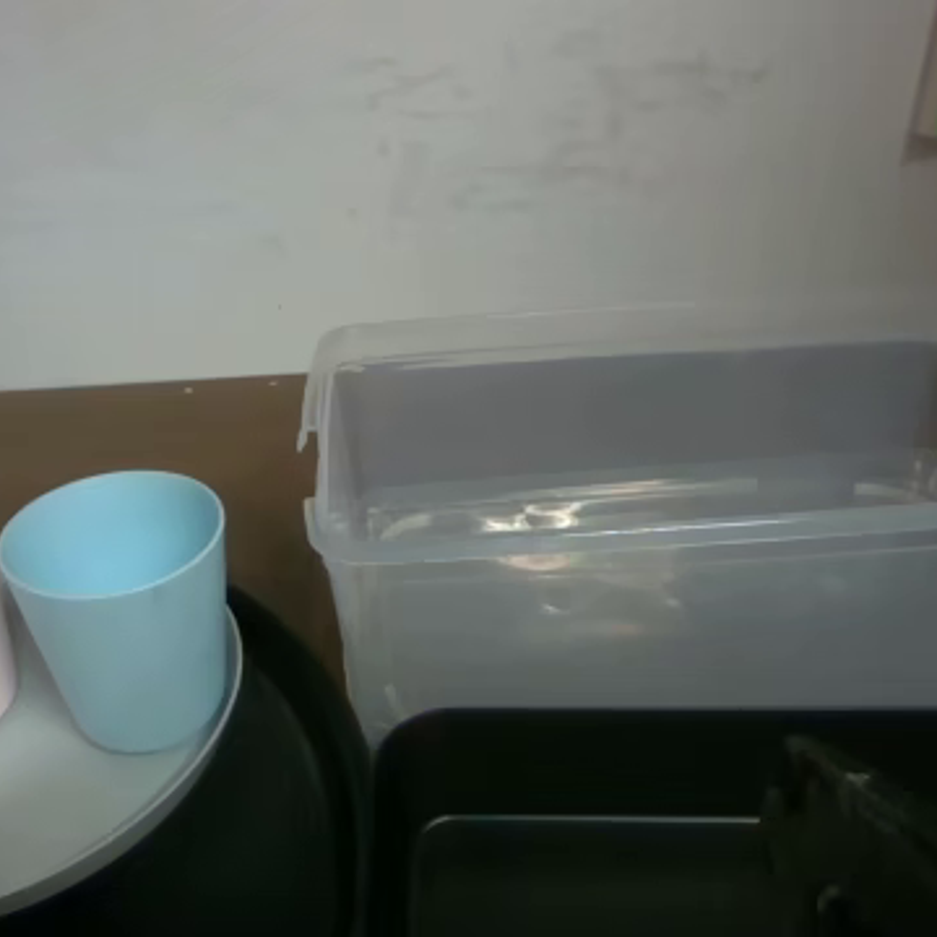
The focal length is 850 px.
Which way is the round tray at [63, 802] from the fingertips, left or right, and how far?
10.4 centimetres left.
In the tool frame, what's the up/down move from the current aim to the round tray?
16.1 centimetres down.
What advance is still needed to bring the fingertips level with the round tray?
Around 14.9 centimetres.
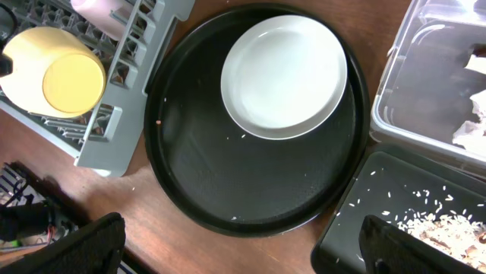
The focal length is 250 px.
Which way is the round tray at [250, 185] from the fingertips, left or right, and how far?
1.4 centimetres right.
What advance is still needed to bring the fingertips level with the round tray?
Around 24.6 centimetres.
